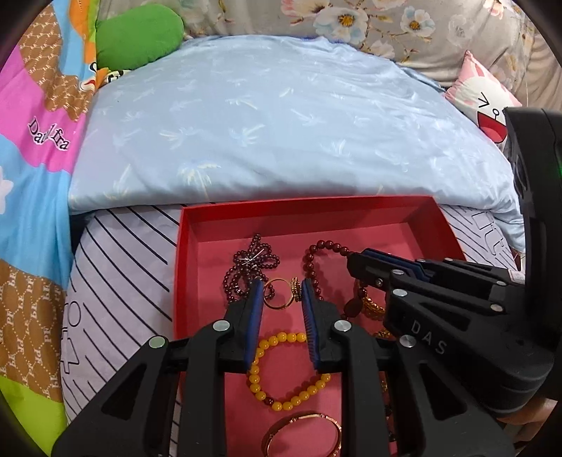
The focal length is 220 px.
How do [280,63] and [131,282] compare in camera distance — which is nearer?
[131,282]

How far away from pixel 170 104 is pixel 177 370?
0.330 meters

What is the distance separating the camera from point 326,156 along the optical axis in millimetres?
218

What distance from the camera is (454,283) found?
0.101 meters

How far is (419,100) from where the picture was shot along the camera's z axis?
0.449m

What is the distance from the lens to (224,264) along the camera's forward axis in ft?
0.580

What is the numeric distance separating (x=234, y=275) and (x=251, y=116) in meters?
0.196

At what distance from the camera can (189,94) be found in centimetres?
27.6

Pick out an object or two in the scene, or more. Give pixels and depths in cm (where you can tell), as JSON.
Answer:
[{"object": "gold ring", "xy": [277, 294]}, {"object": "red tray", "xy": [298, 207], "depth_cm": 17.0}]

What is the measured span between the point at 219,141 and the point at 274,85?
195mm

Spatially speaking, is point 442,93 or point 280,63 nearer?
point 280,63

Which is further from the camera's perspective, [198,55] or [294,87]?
[198,55]

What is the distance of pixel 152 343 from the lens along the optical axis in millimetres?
61

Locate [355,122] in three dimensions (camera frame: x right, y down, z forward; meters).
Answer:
(0.107, -0.154, 0.274)

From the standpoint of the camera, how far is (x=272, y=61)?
0.417 meters

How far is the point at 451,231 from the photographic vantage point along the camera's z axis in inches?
6.43

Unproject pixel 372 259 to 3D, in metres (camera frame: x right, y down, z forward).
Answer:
(0.060, 0.020, 0.132)

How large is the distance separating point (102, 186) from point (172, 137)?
9.7cm
